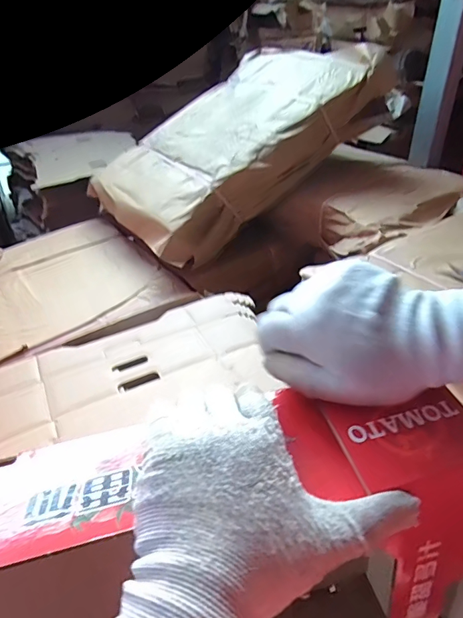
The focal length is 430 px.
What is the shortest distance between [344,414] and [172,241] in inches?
32.85

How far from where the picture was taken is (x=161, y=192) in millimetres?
1124

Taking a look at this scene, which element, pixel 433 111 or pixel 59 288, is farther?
pixel 433 111

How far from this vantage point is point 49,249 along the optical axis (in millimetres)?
1271

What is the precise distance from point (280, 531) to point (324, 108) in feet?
3.84

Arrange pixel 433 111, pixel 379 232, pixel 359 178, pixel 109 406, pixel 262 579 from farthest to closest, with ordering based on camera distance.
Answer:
pixel 359 178 → pixel 433 111 → pixel 379 232 → pixel 109 406 → pixel 262 579

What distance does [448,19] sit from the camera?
1117mm

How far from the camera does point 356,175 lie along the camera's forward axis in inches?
54.63

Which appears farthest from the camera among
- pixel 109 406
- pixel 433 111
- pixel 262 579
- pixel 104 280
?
pixel 433 111

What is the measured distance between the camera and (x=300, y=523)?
0.20 metres

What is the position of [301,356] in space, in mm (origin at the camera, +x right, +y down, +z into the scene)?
(43, 29, 268)

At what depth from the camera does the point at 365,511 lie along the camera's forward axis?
21.0 centimetres

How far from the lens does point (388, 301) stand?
260 mm

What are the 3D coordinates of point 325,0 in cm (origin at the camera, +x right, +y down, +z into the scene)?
(36.9, -121.1, 170.9)

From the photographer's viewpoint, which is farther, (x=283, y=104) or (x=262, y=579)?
(x=283, y=104)

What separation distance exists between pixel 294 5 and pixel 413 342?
2156 millimetres

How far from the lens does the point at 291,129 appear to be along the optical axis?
1.12 metres

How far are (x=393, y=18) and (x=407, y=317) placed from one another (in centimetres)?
162.1

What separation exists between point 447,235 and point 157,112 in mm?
2133

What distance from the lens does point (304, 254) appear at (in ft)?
4.16

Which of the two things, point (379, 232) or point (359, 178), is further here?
point (359, 178)

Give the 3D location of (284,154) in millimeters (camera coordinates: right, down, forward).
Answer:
(138, -400, 1128)

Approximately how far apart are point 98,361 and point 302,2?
1.87 metres
